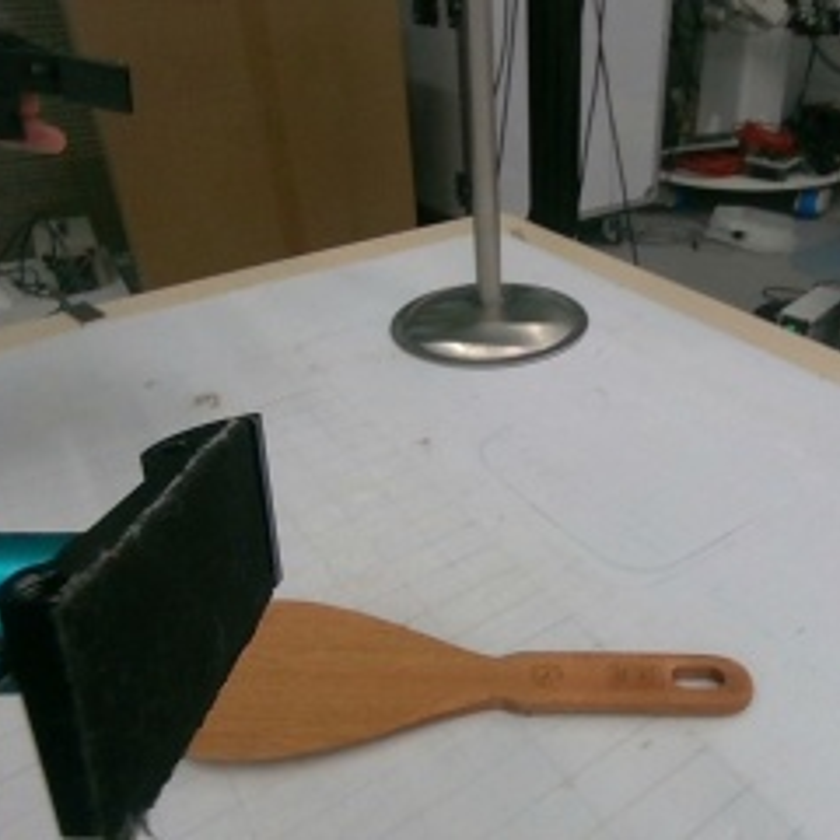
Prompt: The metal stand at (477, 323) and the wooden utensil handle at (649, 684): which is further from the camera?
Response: The metal stand

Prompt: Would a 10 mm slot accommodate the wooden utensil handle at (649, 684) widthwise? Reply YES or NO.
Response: NO

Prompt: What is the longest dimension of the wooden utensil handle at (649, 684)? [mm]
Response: 91 mm

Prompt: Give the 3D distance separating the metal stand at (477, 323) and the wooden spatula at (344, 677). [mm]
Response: 322 mm

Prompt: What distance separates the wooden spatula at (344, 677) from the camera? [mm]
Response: 289 mm

